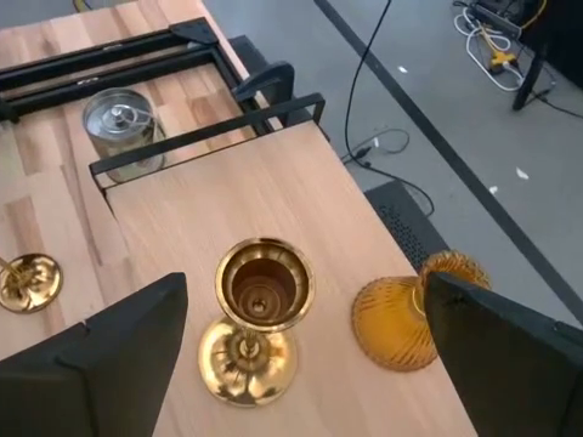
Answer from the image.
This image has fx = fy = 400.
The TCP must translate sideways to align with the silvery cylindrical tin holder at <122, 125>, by 18 centimeters left.
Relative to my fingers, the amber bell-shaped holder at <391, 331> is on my right.
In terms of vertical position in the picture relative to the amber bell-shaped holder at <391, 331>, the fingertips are further up.
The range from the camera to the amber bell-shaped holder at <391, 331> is 26 centimeters.
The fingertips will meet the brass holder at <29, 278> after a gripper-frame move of 27 centimeters left, 15 centimeters down and 27 centimeters forward.
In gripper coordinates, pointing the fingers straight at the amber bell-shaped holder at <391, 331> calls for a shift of 7 centimeters right and 10 centimeters down.
